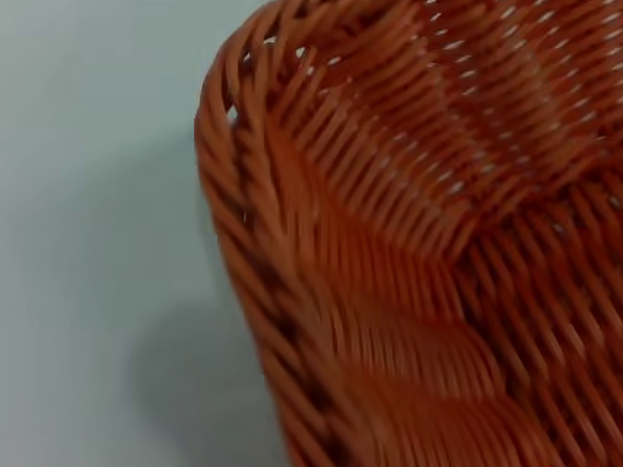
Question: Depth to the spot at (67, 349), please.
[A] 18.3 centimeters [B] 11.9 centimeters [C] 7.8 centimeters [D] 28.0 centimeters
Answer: [D] 28.0 centimeters

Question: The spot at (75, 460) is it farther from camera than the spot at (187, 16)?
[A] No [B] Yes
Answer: [A] No

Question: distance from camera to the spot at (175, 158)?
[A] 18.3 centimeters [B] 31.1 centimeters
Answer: [B] 31.1 centimeters

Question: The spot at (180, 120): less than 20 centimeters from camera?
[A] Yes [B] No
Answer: [B] No

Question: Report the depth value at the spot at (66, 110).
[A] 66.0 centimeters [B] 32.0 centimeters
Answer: [B] 32.0 centimeters

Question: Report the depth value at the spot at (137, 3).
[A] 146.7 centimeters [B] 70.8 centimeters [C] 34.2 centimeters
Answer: [C] 34.2 centimeters

